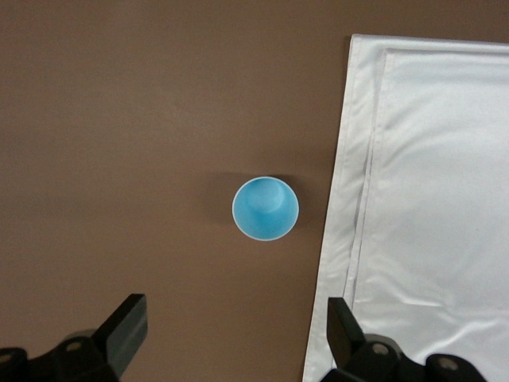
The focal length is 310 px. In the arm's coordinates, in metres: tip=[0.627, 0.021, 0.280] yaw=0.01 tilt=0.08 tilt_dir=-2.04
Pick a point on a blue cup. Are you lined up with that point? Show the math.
Blue cup: pixel (266, 203)
Going straight down, the gripper lands at: (256, 207)
Offset right in the image ≈ 0.013 m
Offset up in the image ≈ 0.006 m
Image right, in the arm's axes = (cos(yaw), sin(yaw)) = (cos(0.01), sin(0.01)) = (1.000, 0.010)
Image up, in the arm's axes = (-sin(yaw), cos(yaw)) = (-0.010, 1.000)
Move = offset right · image right + offset up · image up = 0.013 · (1.000, 0.010) + 0.006 · (-0.010, 1.000) = (0.013, 0.006) m
New position = tip + move = (0.627, 0.021) + (0.013, 0.006) = (0.640, 0.027) m
Distance to move = √(0.013² + 0.006²) = 0.014 m
Lined up (within 0.02 m)? 0.014 < 0.02, so yes
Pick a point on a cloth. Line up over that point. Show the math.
Cloth: pixel (416, 240)
Going straight down, the gripper lands at: (256, 207)
Offset right in the image ≈ 0.228 m
Offset up in the image ≈ -0.052 m
Image right, in the arm's axes = (cos(yaw), sin(yaw)) = (cos(0.01), sin(0.01)) = (1.000, 0.010)
Image up, in the arm's axes = (-sin(yaw), cos(yaw)) = (-0.010, 1.000)
Move = offset right · image right + offset up · image up = 0.228 · (1.000, 0.010) + (-0.052) · (-0.010, 1.000) = (0.229, -0.050) m
New position = tip + move = (0.627, 0.021) + (0.229, -0.050) = (0.856, -0.029) m
Distance to move = √(0.229² + (-0.050)²) = 0.234 m
Lined up before moving (within 0.02 m)? 0.234 ≥ 0.02, so no
